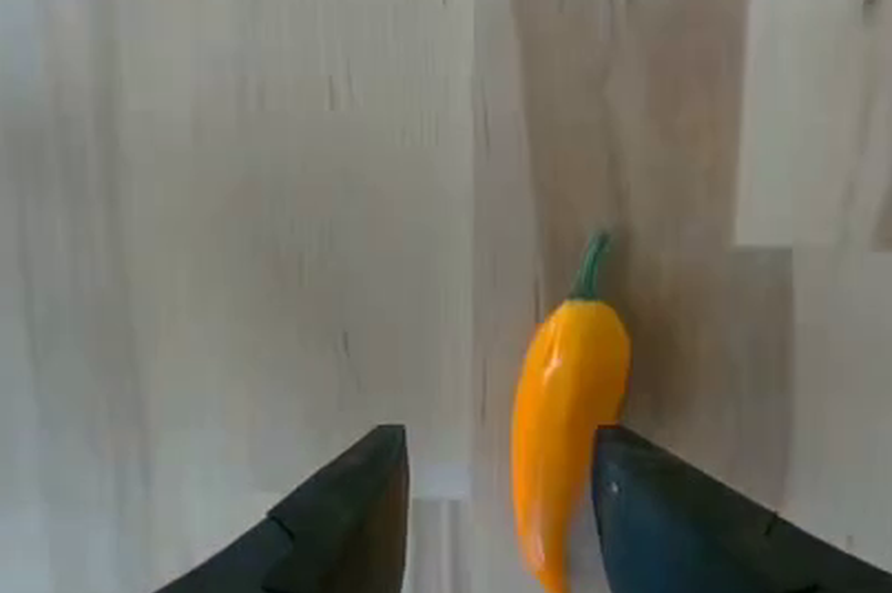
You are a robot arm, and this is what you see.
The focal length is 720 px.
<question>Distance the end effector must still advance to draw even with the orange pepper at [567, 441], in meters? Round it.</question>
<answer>0.01m.</answer>
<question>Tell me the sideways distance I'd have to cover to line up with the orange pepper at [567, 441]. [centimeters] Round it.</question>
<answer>1cm to the right.</answer>
